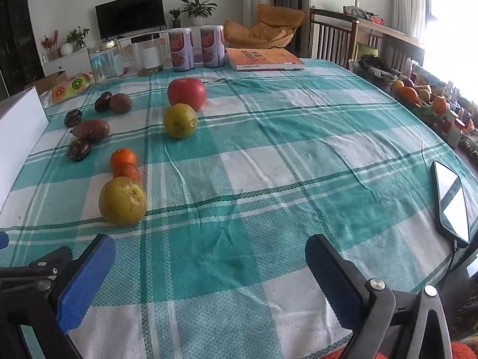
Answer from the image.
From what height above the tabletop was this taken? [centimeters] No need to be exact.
Approximately 18 cm
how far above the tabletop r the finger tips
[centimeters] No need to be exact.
Approximately 7 cm
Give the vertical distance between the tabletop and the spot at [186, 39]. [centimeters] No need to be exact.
Approximately 9 cm
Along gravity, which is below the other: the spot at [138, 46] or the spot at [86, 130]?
The spot at [86, 130]
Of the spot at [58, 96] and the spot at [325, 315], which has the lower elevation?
The spot at [325, 315]
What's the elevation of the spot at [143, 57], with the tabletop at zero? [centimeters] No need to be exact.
Approximately 5 cm
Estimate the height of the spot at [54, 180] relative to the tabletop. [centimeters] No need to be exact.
Approximately 0 cm
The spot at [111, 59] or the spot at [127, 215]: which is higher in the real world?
The spot at [111, 59]
